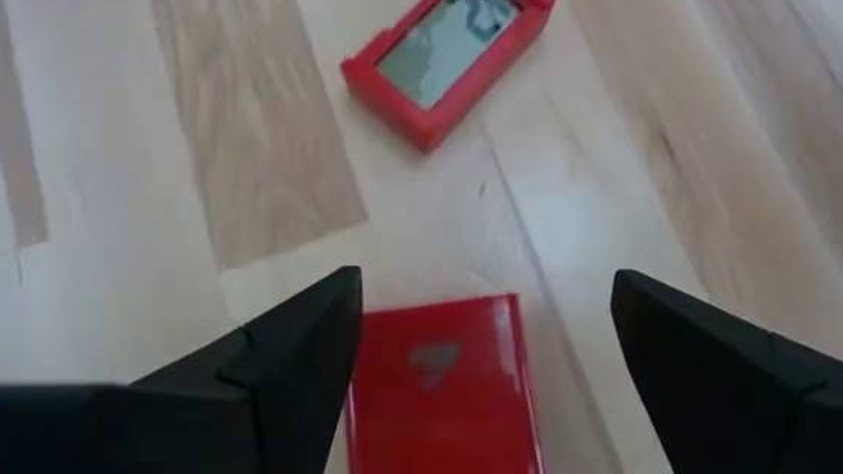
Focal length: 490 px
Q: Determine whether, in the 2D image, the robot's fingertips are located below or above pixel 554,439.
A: above
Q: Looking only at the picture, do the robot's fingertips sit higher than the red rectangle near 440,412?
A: yes
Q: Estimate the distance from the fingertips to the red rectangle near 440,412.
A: 3.9 centimetres
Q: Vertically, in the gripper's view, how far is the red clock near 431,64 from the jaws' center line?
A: up 4.4 centimetres
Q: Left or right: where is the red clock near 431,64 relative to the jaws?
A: left
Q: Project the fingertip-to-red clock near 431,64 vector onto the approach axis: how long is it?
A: 5.8 centimetres
